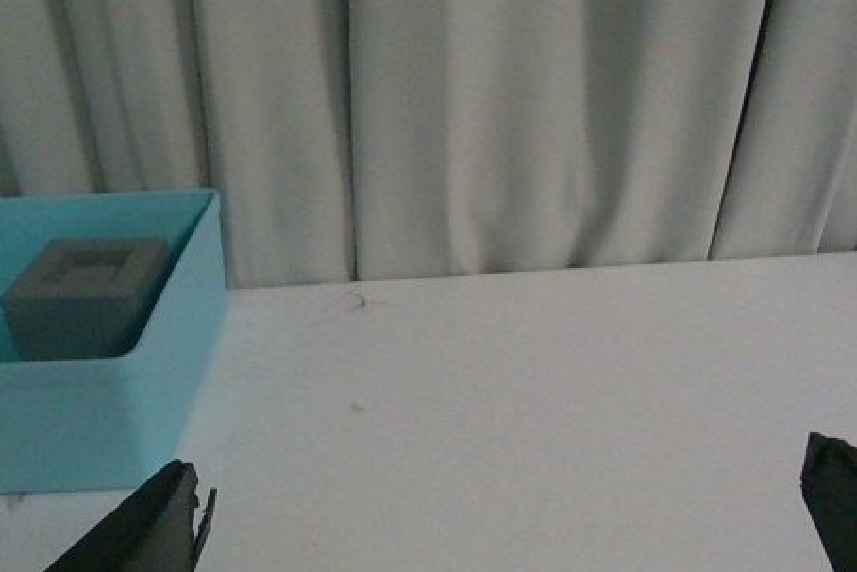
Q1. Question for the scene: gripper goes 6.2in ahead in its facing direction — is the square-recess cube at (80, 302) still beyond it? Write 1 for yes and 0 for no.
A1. 1

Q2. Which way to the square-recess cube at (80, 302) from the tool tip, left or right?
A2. left

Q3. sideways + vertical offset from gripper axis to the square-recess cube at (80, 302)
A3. 8.9in to the left, 7.0in down

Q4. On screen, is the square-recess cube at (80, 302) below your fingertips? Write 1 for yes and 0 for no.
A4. 0

